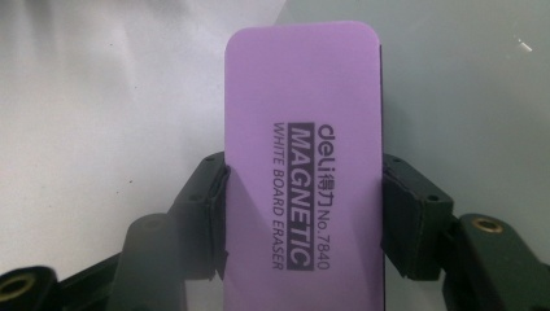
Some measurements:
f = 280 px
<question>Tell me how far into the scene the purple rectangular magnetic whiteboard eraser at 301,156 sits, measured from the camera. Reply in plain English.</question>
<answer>From the viewpoint of this photo, the purple rectangular magnetic whiteboard eraser at 301,156 is 8.0 centimeters away.</answer>
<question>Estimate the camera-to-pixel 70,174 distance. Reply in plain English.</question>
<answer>Pixel 70,174 has a depth from the camera of 15.3 centimeters.</answer>
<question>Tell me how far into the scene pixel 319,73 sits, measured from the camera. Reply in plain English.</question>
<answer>The camera is separated from pixel 319,73 by 8.0 centimeters.</answer>
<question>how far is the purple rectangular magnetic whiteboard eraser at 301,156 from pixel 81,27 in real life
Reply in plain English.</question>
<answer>A string stretched from pixel 81,27 to the purple rectangular magnetic whiteboard eraser at 301,156 would measure 22.7 centimeters.</answer>
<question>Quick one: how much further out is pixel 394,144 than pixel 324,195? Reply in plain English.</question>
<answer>Taking pixel 324,195 as the reference, pixel 394,144 is farther away by 3.2 centimeters.</answer>
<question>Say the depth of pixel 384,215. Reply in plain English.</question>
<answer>The distance from the camera to pixel 384,215 is 7.9 centimeters.</answer>
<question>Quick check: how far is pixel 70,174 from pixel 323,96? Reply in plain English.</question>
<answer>The segment joining pixel 70,174 and pixel 323,96 has a length of 14.8 centimeters.</answer>
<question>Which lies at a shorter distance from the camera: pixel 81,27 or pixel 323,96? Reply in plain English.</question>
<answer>Looking at pixel 81,27 and pixel 323,96, what sits nearer the lens is pixel 323,96.</answer>
